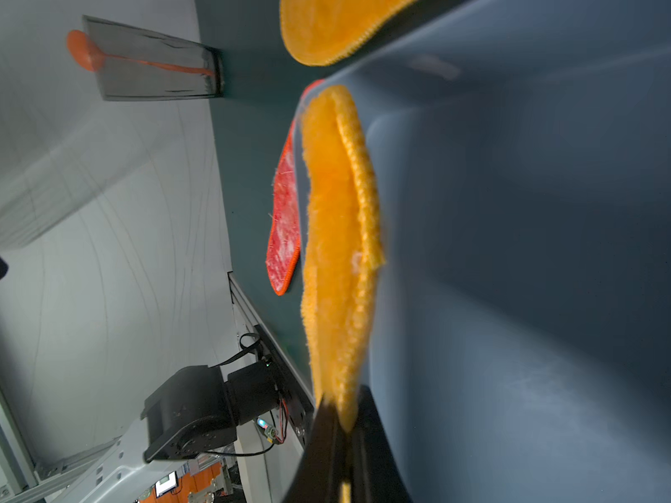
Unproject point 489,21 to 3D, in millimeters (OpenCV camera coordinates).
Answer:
(48, -67, 86)

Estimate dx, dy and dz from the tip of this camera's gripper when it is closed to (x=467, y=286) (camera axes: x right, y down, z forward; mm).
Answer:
(56, -34, 27)

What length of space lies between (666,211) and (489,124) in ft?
0.176

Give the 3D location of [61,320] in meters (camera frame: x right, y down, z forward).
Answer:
(-0.504, 0.117, 0.531)

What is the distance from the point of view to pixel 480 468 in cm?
13.4

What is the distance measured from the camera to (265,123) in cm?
28.9

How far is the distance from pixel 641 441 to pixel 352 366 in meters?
0.089

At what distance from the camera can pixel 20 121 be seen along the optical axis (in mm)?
429

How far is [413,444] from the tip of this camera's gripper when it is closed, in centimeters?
10.7

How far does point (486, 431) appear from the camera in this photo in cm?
12.9

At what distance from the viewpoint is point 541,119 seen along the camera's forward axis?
8.7 cm

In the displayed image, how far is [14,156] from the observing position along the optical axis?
0.438 meters

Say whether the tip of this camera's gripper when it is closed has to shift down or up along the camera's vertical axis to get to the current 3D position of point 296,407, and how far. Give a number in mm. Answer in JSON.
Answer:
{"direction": "down", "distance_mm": 126}

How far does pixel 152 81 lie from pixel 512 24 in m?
0.428

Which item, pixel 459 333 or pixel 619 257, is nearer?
pixel 619 257

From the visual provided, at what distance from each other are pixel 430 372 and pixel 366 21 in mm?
169

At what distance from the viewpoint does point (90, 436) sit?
0.624m

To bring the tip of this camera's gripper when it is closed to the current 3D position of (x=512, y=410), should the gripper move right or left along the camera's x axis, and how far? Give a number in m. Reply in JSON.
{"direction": "right", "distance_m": 0.071}

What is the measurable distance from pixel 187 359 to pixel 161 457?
40.6 cm

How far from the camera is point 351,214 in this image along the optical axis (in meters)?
0.090

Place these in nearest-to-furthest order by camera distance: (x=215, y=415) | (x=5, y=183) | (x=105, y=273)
(x=215, y=415) < (x=5, y=183) < (x=105, y=273)

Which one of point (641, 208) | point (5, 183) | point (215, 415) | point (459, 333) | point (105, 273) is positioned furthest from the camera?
point (105, 273)

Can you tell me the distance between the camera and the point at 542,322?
0.330ft

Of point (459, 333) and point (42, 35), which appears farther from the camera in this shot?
point (42, 35)

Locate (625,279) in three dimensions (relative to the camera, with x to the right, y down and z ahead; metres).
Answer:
(0.083, 0.007, 0.080)

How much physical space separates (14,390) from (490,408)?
2.583ft
